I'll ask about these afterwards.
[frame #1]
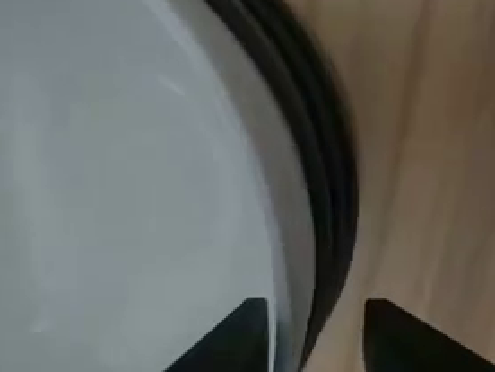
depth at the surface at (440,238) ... 22 cm
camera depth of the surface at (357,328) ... 24 cm
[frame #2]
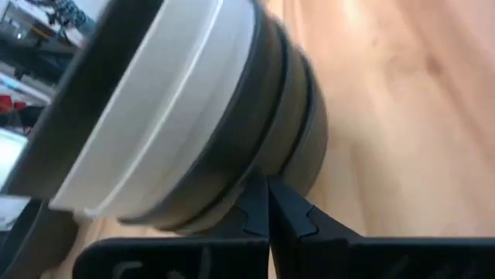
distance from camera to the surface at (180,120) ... 9 cm
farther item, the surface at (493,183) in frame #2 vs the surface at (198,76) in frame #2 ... The surface at (493,183) in frame #2
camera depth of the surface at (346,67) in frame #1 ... 21 cm
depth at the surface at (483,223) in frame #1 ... 21 cm
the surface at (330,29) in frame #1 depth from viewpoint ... 21 cm
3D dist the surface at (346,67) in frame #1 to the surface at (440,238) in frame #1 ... 7 cm
